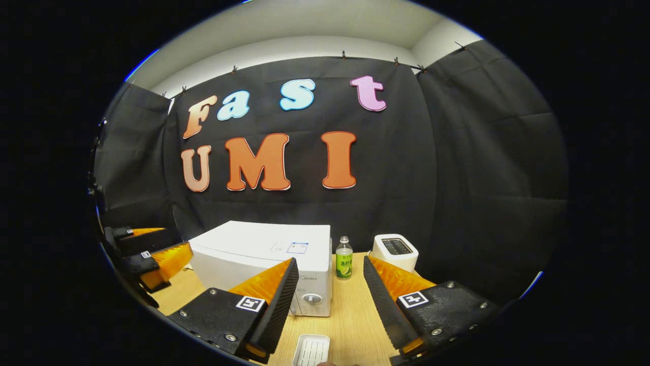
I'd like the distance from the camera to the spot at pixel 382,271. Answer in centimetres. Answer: 10.7
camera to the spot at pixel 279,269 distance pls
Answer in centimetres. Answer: 12.0
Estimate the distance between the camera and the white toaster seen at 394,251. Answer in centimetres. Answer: 45.5
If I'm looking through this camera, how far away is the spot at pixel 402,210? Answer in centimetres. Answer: 74.0
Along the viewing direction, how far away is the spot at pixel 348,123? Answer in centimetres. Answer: 72.0
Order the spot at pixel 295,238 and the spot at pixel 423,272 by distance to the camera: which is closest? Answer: spot at pixel 295,238
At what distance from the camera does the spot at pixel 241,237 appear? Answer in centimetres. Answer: 40.9
